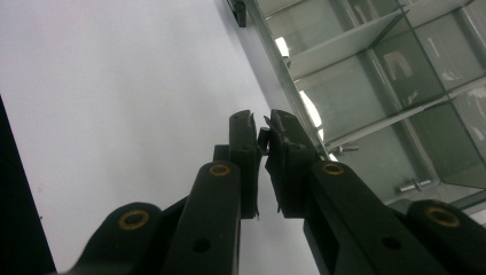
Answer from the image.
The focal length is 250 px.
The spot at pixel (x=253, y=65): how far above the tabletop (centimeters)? about 0.0 centimeters
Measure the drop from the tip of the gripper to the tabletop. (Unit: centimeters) about 5.2 centimeters
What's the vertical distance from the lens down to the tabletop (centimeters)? about 16.5 centimeters
